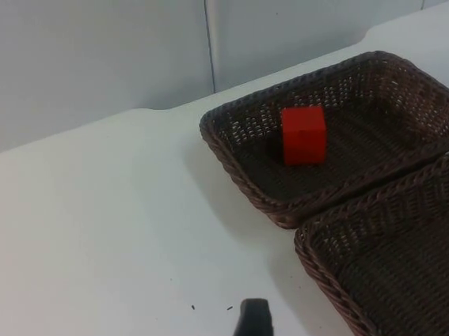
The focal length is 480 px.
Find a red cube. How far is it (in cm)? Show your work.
Position in the image: (304, 134)
Endpoints: (303, 107), (306, 164)
Apparent size = √((306 - 303)² + (164 - 107)²) = 57 px
Physical size ≈ 6.8 cm
Distance = focal length × physical size / apparent size = 480 × 6.8 / 57 = 57.3 cm
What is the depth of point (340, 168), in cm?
58.5
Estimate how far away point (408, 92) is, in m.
0.625
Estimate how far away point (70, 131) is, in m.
0.700
